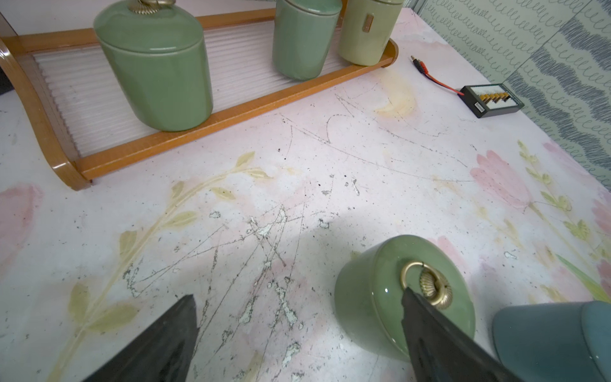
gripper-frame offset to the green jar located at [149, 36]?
left by 0.109 m, up by 0.108 m, forward by 0.121 m
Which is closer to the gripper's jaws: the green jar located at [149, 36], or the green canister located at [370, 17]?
green jar
